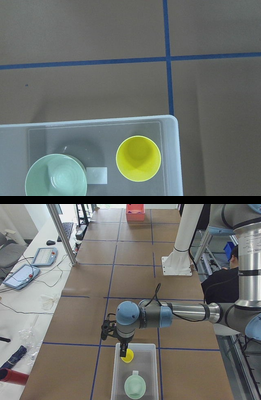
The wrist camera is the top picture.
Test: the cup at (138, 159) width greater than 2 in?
Yes
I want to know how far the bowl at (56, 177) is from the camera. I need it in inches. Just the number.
16.0
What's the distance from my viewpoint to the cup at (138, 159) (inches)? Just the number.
15.8
